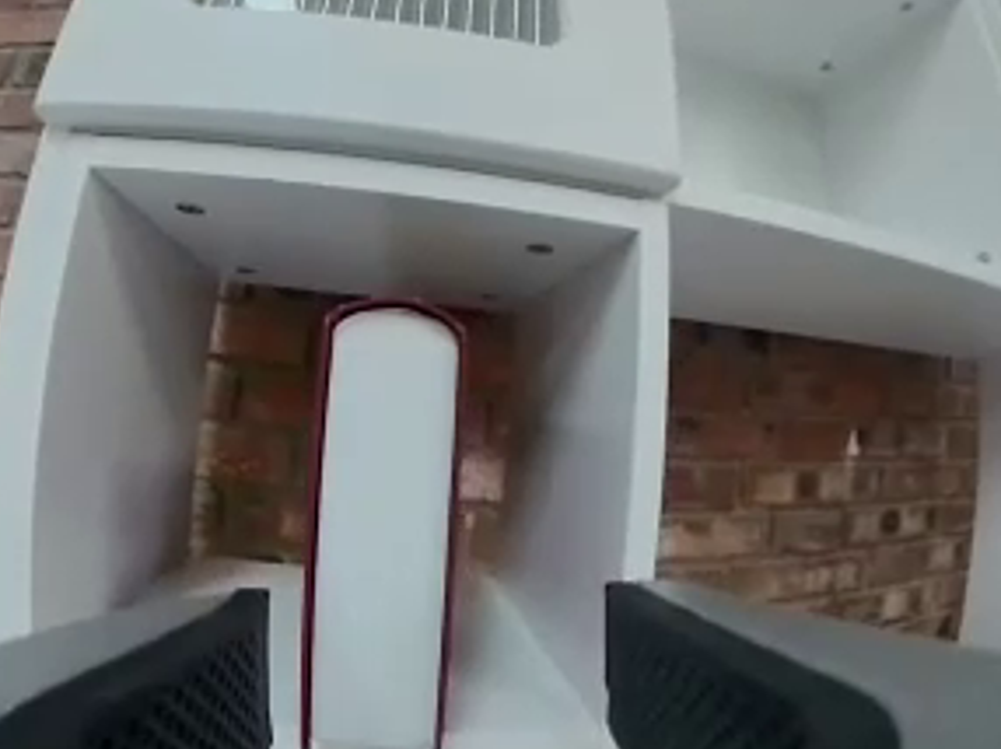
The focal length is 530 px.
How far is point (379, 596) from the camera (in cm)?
17.2
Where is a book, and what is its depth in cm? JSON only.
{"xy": [383, 516], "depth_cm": 17.5}
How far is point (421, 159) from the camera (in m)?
0.225
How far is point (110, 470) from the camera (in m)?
0.254
